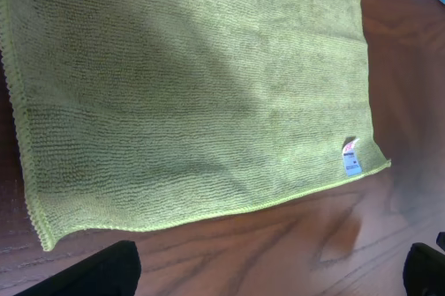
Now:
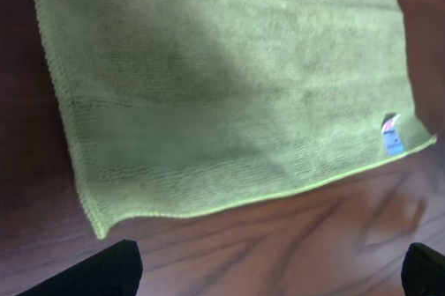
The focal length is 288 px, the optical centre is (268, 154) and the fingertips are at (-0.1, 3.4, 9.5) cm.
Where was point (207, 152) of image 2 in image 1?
[168, 167]
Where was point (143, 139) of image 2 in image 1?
[103, 151]
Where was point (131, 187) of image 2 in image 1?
[85, 199]
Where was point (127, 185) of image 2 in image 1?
[81, 197]
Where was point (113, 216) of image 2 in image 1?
[63, 228]
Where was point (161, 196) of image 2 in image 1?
[117, 210]
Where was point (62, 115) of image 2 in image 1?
[15, 123]
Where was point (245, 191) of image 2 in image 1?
[204, 206]
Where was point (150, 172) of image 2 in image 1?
[107, 185]
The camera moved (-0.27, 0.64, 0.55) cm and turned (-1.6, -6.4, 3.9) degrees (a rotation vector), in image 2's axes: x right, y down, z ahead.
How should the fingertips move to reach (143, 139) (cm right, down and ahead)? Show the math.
In image 1: (103, 151)
Lens distortion: small
With the camera's turn undone = (103, 151) rotated by (1.6, 6.4, -3.9) degrees = (143, 153)
Parallax in y = 153 - 139 = 14 px
Pixels from centre = 153 - 154 = -1 px
Depth = (focal length · move down - pixels from centre · move ahead) / parallax = (288 · 0.64 - (-1) · 0.55) / 14 = (184.32 - (-0.55)) / 14 = 184.87 / 14 = 13.2 cm
Right of the camera = (x - centre x) · depth / focal length = (143 - 268) · 13.2 / 288 = -5.7 cm
Down from the camera = (y - centre y) · depth / focal length = (139 - 154) · 13.2 / 288 = -0.7 cm
From the fingertips = (right, down, depth) - fingertips = (-5.7, -0.7, 13.2) - (-0.1, 3.4, 9.5) = (-5.6, -4.1, 3.7) cm
Between the fingers? no
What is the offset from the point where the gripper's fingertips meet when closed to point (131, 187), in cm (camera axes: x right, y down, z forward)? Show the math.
In image 1: (85, 199)
Lens distortion: small
With the camera's turn undone = (85, 199) rotated by (1.6, 6.4, -3.9) degrees = (131, 199)
Parallax in y = 199 - 187 = 12 px
Pixels from centre = 199 - 154 = 45 px
Depth = (focal length · move down - pixels from centre · move ahead) / parallax = (288 · 0.64 - 45 · 0.55) / 12 = (184.32 - 24.75) / 12 = 159.57 / 12 = 13.3 cm
Right of the camera = (x - centre x) · depth / focal length = (131 - 268) · 13.3 / 288 = -6.3 cm
Down from the camera = (y - centre y) · depth / focal length = (187 - 154) · 13.3 / 288 = 1.5 cm
From the fingertips = (right, down, depth) - fingertips = (-6.3, 1.5, 13.3) - (-0.1, 3.4, 9.5) = (-6.2, -1.9, 3.8) cm
Between the fingers? no
